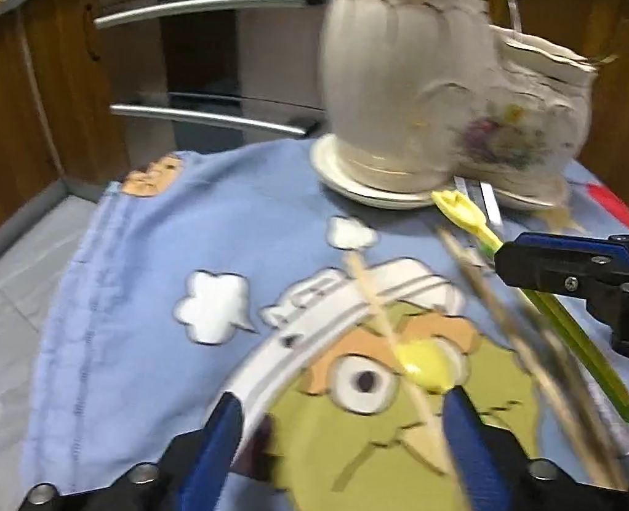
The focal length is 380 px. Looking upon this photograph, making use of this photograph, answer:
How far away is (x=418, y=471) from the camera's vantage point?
0.391 ft

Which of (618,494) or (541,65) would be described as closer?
(618,494)

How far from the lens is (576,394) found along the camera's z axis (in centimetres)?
13.7

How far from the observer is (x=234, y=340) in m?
0.161

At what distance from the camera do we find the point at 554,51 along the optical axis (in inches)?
7.62

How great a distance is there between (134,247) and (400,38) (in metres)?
0.173

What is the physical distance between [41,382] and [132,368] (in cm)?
5.1

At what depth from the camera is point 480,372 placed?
0.150 meters

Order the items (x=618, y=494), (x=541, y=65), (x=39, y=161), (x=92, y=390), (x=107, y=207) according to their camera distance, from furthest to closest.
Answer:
(x=39, y=161) → (x=107, y=207) → (x=541, y=65) → (x=92, y=390) → (x=618, y=494)

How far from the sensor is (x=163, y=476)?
6.9cm

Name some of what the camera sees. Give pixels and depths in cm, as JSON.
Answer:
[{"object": "yellow plastic fork", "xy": [472, 216], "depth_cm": 15.8}, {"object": "blue cartoon cloth", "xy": [146, 290], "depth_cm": 17.9}, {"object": "cream ceramic double-cup holder", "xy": [436, 93], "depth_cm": 16.2}, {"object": "yellow-tipped wooden stick", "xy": [392, 327], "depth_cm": 16.9}]

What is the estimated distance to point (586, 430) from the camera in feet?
0.404

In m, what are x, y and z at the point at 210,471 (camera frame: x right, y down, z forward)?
(-0.026, 0.051, 0.079)

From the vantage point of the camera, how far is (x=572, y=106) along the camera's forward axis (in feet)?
0.549

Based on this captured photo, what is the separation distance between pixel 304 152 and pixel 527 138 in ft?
0.514

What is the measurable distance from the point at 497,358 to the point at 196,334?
0.138m

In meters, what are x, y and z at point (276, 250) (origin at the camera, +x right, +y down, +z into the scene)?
(-0.020, -0.003, 0.203)

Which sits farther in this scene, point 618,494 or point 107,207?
point 107,207
